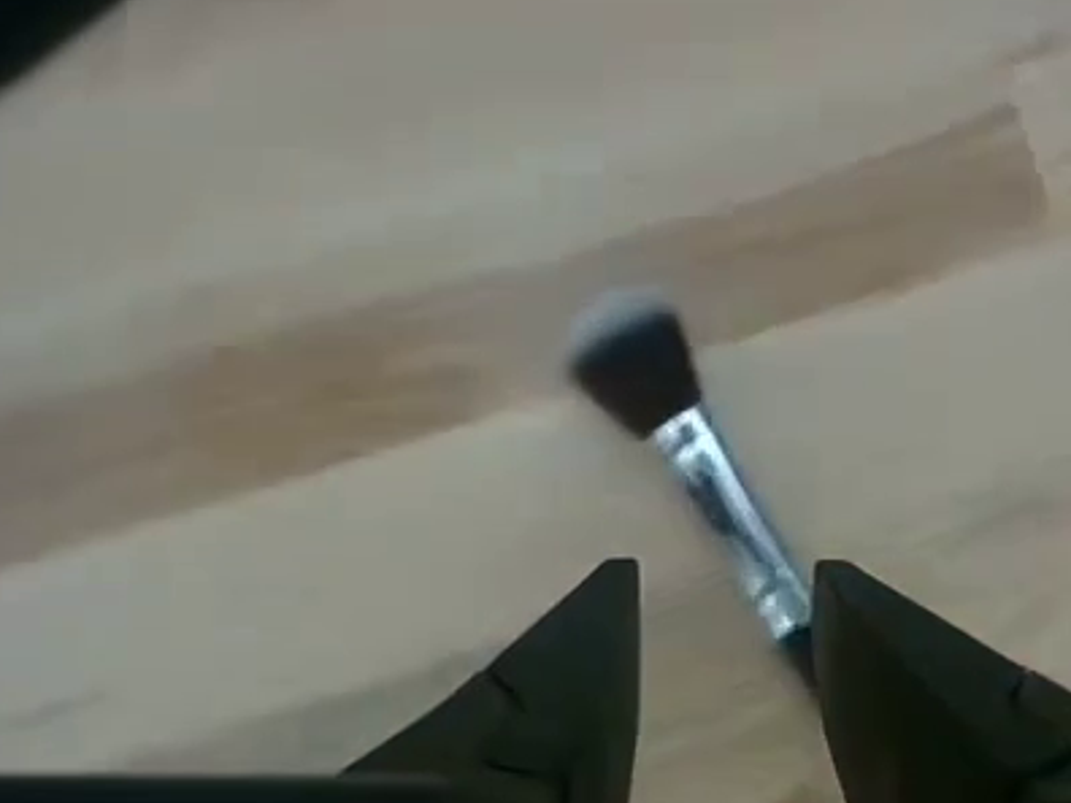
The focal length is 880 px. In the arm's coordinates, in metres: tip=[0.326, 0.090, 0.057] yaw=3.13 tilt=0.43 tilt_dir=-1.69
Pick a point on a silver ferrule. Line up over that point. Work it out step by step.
Silver ferrule: pixel (691, 444)
Where the gripper would land: (687, 571)
Error right in the picture ≈ 0.001 m
Error up in the picture ≈ 0.026 m
Picture right, in the arm's axes = (cos(yaw), sin(yaw)) = (cos(3.13), sin(3.13)) = (-1.000, 0.012)
Picture up, in the arm's axes = (-sin(yaw), cos(yaw)) = (-0.012, -1.000)
Move = error right × picture right + error up × picture up = 0.001 × (-1.000, 0.012) + 0.026 × (-0.012, -1.000) = (-0.001, -0.026) m
New position = tip + move = (0.326, 0.090) + (-0.001, -0.026) = (0.325, 0.064) m
Length of the move = √((-0.001)² + (-0.026)²) = 0.026 m
Lined up before the move (within 0.02 m)? 0.026 ≥ 0.02, so no
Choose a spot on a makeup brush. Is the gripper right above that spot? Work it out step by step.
Makeup brush: pixel (631, 358)
Where the gripper would land: (687, 571)
Error right in the picture ≈ -0.011 m
Error up in the picture ≈ 0.043 m
Picture right, in the arm's axes = (cos(yaw), sin(yaw)) = (cos(3.13), sin(3.13)) = (-1.000, 0.012)
Picture up, in the arm's axes = (-sin(yaw), cos(yaw)) = (-0.012, -1.000)
Move = error right × picture right + error up × picture up = -0.011 × (-1.000, 0.012) + 0.043 × (-0.012, -1.000) = (0.010, -0.043) m
New position = tip + move = (0.326, 0.090) + (0.010, -0.043) = (0.336, 0.047) m
Length of the move = √(0.010² + (-0.043)²) = 0.044 m
Lined up (within 0.02 m)? 0.044 ≥ 0.02, so no
